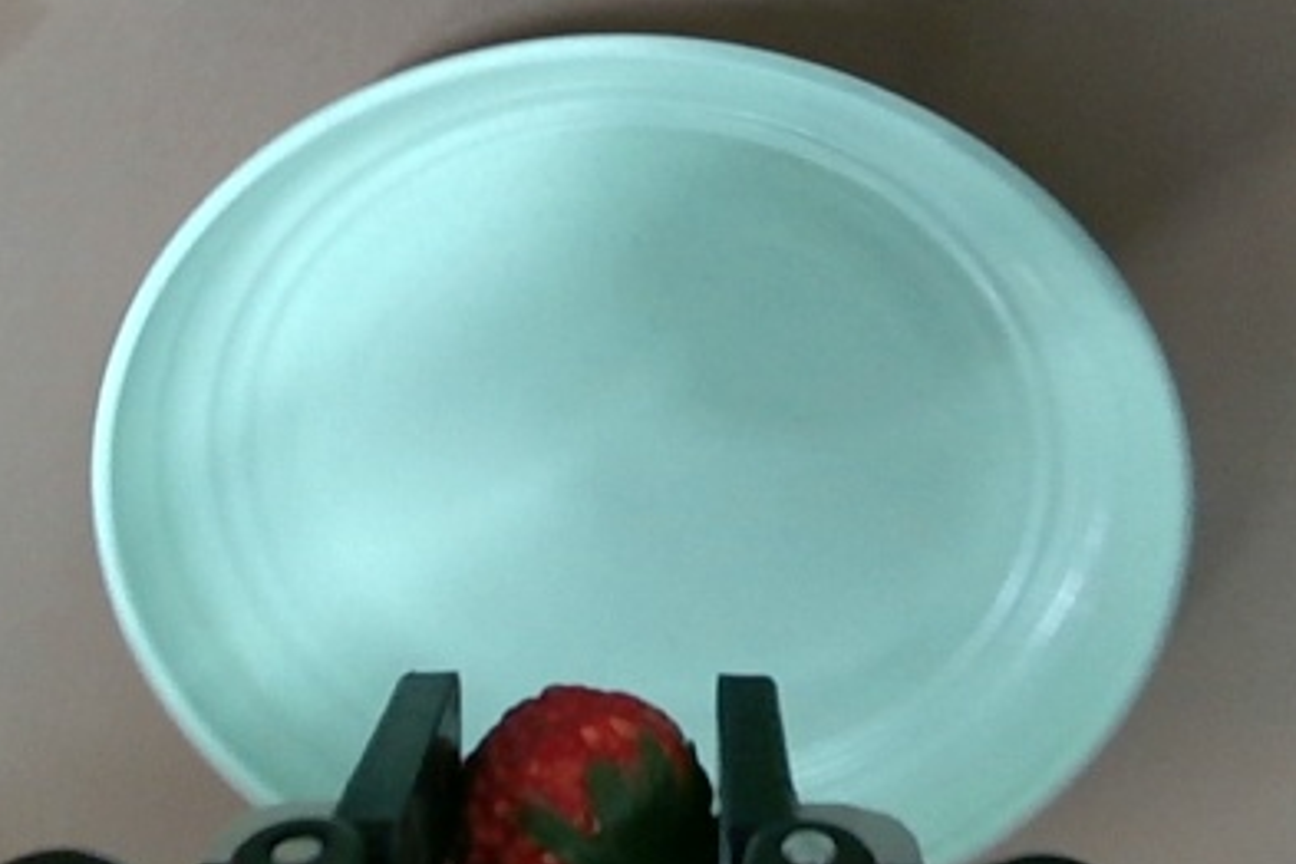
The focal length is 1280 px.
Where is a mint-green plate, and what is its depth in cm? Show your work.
Position in the image: (634, 364)
Endpoints: (103, 384), (1186, 489)
Span in pixels = √((1186 - 103)² + (489 - 384)²) = 1088 px
Physical span ≈ 18.8 cm
Depth = focal length × physical span / span in pixels = 1280 × 18.8 / 1088 = 22.1 cm
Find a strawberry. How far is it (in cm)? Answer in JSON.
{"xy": [591, 842], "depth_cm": 13.3}
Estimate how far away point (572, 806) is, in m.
0.134
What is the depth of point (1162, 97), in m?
0.221
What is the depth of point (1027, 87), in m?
0.221
